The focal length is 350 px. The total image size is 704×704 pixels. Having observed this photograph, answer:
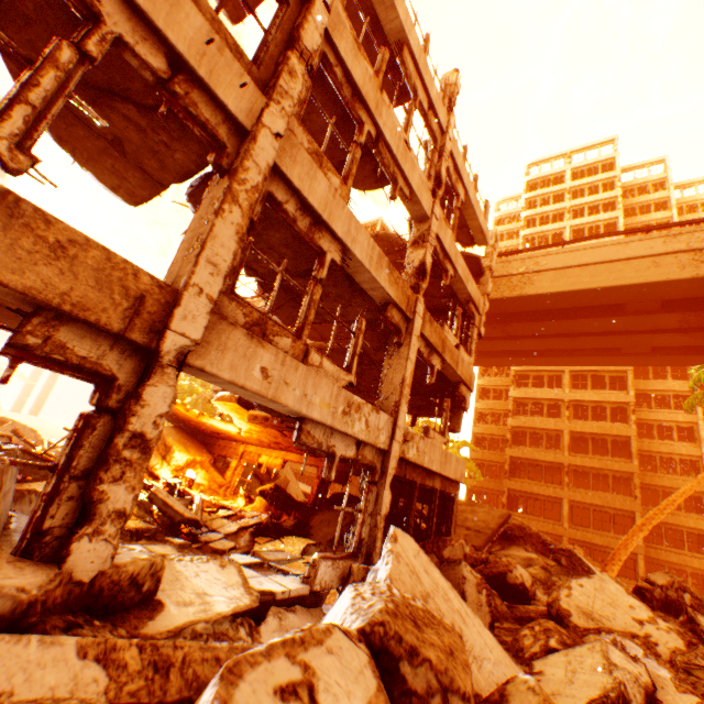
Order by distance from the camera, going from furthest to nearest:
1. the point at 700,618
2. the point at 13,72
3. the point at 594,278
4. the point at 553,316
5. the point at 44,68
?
the point at 553,316 > the point at 594,278 > the point at 700,618 > the point at 13,72 > the point at 44,68

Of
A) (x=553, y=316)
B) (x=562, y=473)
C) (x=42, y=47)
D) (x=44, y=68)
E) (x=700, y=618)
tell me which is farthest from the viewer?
(x=562, y=473)

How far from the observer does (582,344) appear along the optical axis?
85.4ft

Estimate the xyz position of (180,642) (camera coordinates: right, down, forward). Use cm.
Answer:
(-140, 238, 288)

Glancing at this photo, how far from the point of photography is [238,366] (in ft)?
13.9

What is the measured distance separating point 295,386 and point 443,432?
6.39 m

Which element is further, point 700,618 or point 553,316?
point 553,316

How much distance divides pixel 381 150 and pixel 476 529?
12.2 m

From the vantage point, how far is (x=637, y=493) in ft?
92.8

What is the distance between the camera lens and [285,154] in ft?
16.3

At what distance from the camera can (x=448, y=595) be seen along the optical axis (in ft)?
16.4

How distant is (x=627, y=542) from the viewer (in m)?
12.3

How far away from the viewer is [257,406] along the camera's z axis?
7211mm

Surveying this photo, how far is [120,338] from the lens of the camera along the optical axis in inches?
129

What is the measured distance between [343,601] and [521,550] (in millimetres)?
12785

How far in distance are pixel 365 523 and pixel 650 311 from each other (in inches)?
923

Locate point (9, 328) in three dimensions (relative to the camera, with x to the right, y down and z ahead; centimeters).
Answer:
(-263, -18, 270)

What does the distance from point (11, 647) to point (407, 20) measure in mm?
12054

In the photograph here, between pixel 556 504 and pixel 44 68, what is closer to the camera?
pixel 44 68

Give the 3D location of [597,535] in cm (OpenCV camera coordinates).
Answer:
(1993, 1485, 2853)

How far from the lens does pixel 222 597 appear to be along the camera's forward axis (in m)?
3.99

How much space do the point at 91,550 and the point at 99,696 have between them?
1.01m

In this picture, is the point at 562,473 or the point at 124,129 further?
the point at 562,473
